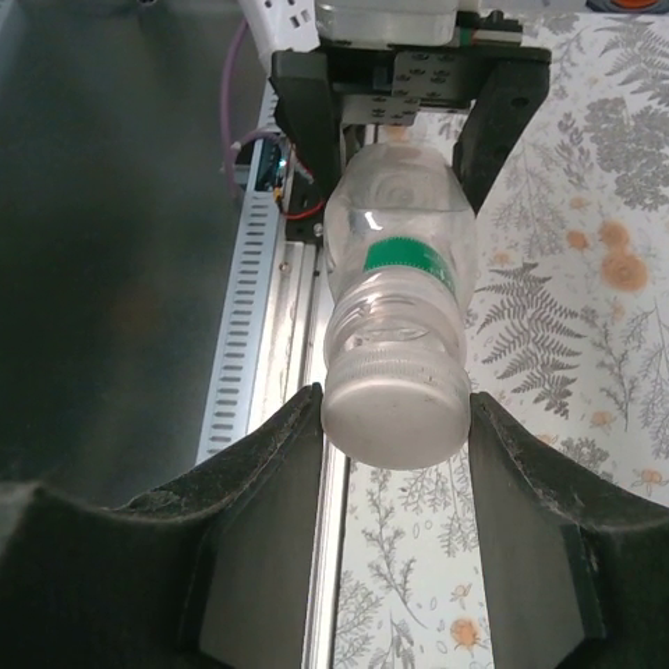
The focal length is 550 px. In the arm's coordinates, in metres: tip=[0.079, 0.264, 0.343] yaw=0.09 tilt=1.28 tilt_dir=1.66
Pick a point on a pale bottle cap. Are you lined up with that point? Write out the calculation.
Pale bottle cap: at (392, 418)
Where the gripper would land if it went straight down: (397, 402)
Error right in the image: about -0.002 m
Error up in the image: about -0.006 m
Image right, in the arm's axes = (cos(yaw), sin(yaw)) = (cos(0.09), sin(0.09)) = (0.996, 0.090)
Image up, in the arm's axes = (-sin(yaw), cos(yaw)) = (-0.090, 0.996)
Move = error right * image right + error up * image up = -0.002 * (0.996, 0.090) + (-0.006) * (-0.090, 0.996) = (-0.001, -0.006) m
New position = tip + move = (0.079, 0.264) + (-0.001, -0.006) = (0.078, 0.258) m
Length of the move = sqrt((-0.001)^2 + (-0.006)^2) = 0.006 m
Lined up (within 0.02 m)? 0.006 < 0.02, so yes
